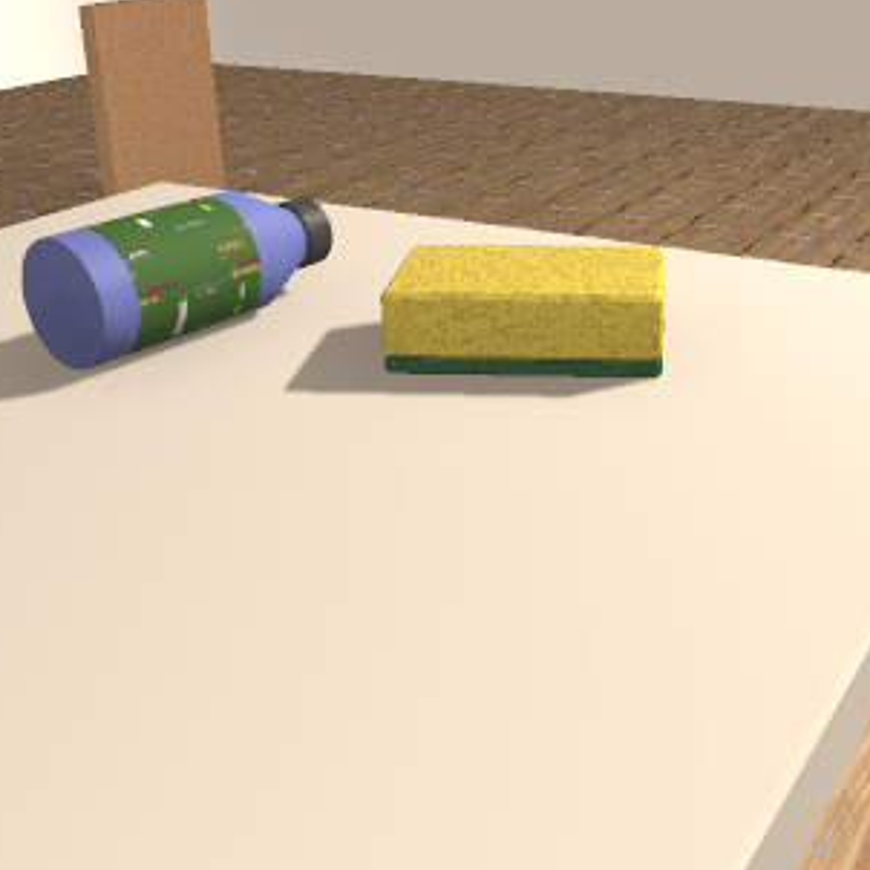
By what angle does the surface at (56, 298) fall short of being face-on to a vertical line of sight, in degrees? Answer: 90
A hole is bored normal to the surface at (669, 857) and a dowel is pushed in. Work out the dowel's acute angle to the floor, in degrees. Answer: 90
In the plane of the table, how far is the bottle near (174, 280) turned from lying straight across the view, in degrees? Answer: 49
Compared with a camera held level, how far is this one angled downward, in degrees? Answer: 24
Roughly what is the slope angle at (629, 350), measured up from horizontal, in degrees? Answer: 87
